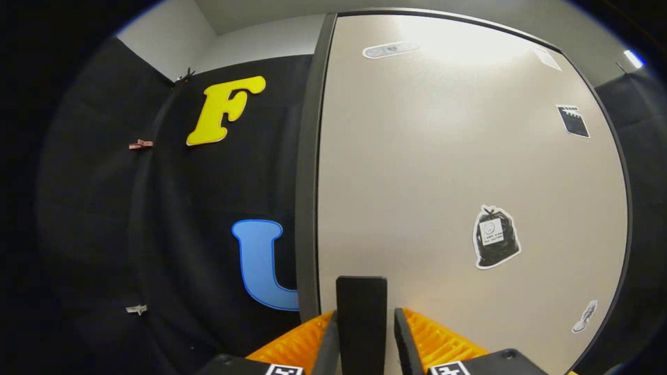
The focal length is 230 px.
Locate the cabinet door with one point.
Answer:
(466, 162)

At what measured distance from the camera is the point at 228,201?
67.3cm

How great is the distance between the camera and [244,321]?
575mm

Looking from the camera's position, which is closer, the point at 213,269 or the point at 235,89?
the point at 213,269

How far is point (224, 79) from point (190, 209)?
2.038 feet

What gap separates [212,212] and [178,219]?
161mm

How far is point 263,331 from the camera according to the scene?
1.856ft

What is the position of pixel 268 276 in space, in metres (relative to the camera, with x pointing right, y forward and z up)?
(-0.194, 0.588, -0.283)

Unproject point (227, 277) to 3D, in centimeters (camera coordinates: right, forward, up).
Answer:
(-34.5, 61.2, -30.7)

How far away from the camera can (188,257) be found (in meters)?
0.64

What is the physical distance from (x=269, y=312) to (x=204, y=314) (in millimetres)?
274

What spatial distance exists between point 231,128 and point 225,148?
85 mm

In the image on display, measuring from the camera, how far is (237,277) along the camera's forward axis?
60.7 cm

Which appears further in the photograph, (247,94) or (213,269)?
(247,94)

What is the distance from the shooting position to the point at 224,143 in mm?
722

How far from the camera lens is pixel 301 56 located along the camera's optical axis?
0.79 metres

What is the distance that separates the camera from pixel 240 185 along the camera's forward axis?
68.0 centimetres
